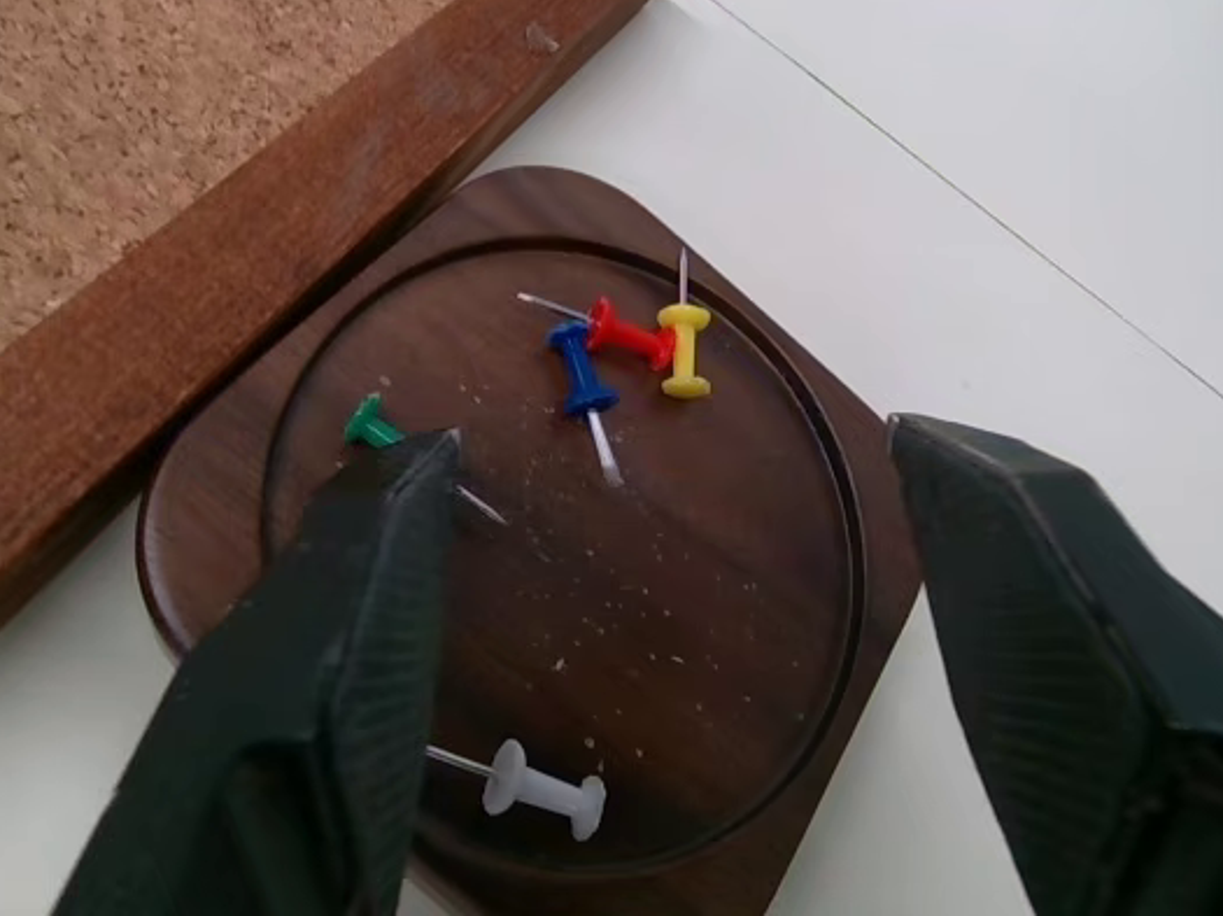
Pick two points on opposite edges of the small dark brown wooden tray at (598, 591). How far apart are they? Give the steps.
Real size ≈ 9.0 cm
Edges: (297, 329), (822, 786)
Size in the image = √((822 - 297)² + (786 - 329)²) = 696 px
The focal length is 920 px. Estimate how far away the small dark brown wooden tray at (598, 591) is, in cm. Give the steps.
Depth = focal length × real size / size in the image = 920 × 9.0 / 696 = 11.9 cm
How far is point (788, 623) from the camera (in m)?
0.127
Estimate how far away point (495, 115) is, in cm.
14.1
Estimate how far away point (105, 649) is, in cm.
10.2
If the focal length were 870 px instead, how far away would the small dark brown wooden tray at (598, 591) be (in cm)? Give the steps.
Depth = focal length × real size / size in the image = 870 × 9.0 / 696 = 11.2 cm
